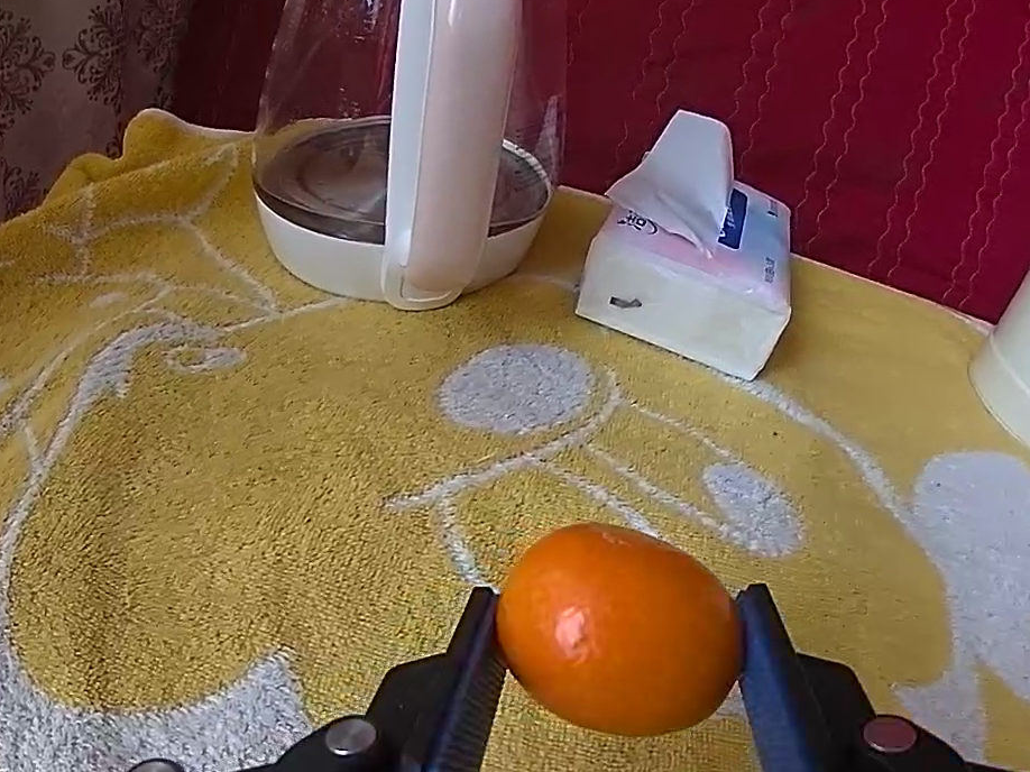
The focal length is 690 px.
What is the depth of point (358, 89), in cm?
23.7
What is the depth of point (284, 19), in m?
0.232
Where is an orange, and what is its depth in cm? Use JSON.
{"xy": [616, 631], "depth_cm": 10.0}
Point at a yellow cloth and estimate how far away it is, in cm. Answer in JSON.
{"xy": [123, 494], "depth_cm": 17.2}
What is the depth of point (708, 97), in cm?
65.6
